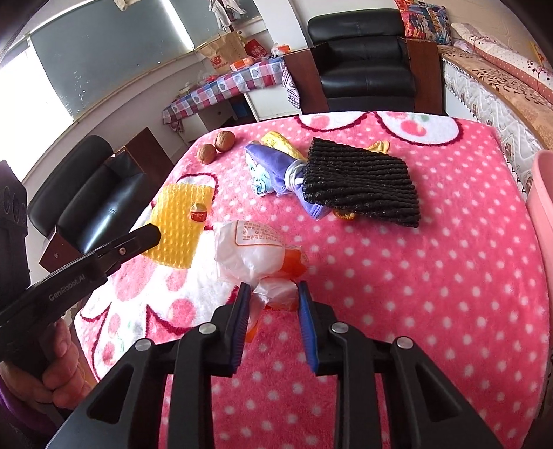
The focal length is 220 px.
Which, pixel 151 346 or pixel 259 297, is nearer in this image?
pixel 151 346

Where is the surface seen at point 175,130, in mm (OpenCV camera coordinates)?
(-986, -929, 1809)

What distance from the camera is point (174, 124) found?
5.737 ft

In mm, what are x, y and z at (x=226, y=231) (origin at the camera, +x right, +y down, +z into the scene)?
(-31, 4, 131)

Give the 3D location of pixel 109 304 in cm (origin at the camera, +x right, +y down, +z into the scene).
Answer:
(-22.4, 10.4, 20.9)

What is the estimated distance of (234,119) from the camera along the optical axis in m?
2.052

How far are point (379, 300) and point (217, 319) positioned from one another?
10.2 cm

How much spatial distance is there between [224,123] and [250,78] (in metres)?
0.799

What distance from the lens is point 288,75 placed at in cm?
109.6

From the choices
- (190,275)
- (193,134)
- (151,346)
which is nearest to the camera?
(151,346)

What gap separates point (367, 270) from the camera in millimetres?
142

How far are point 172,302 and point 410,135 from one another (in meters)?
0.324

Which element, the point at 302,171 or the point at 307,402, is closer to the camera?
the point at 307,402

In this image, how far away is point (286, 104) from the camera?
1351 millimetres

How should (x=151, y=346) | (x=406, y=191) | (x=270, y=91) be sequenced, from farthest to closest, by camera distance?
(x=270, y=91) > (x=406, y=191) > (x=151, y=346)

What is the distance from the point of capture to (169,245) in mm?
163

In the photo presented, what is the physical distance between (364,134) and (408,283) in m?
0.199

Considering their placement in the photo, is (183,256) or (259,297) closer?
(259,297)

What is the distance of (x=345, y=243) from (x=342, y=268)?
0.022m

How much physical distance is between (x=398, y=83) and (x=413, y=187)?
1.160 m

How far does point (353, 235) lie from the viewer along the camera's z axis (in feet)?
0.538

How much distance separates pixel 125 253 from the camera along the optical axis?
120mm

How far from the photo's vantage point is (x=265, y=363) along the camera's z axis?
4.72 inches
